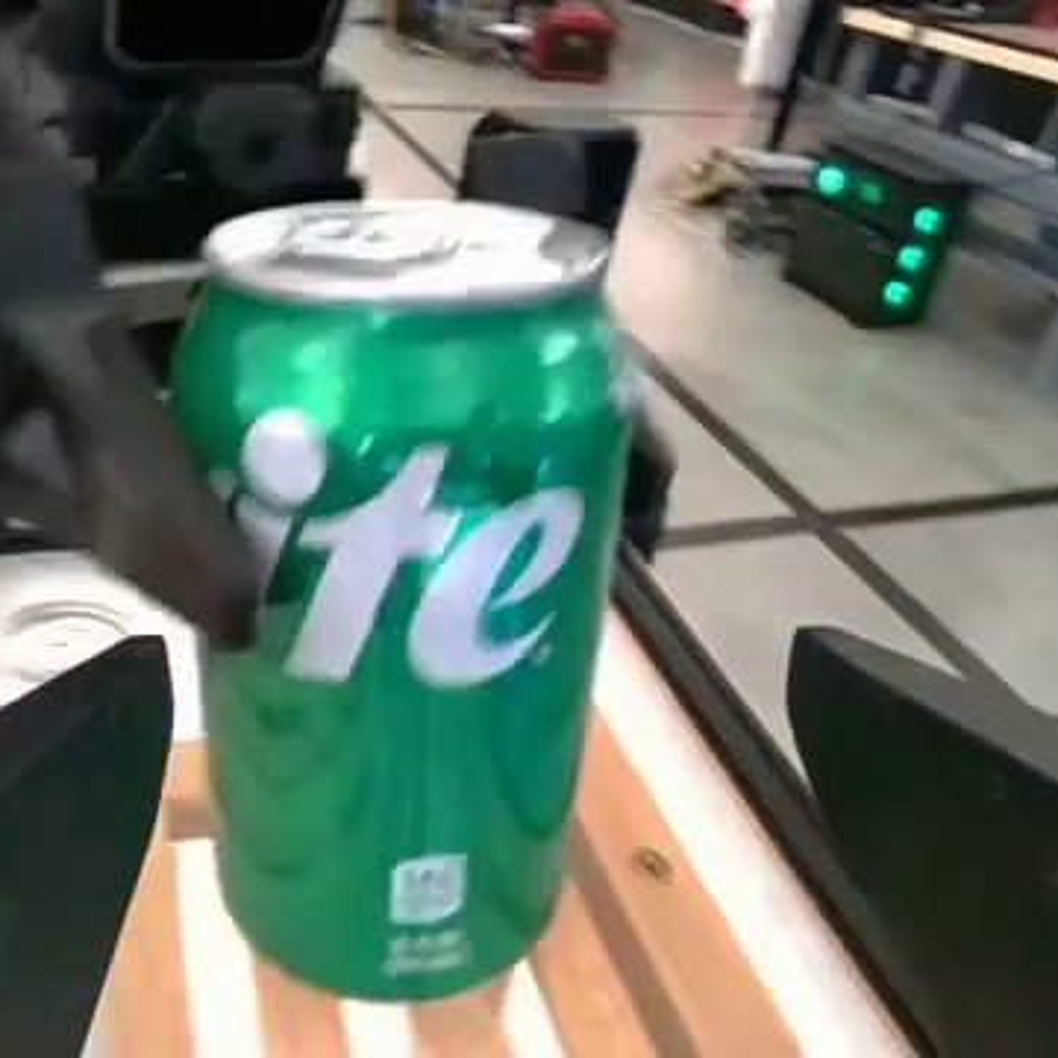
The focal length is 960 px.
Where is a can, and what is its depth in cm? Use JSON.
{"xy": [404, 583], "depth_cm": 11.7}
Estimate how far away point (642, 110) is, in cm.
496.5
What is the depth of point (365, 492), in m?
0.112
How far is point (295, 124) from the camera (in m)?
0.182
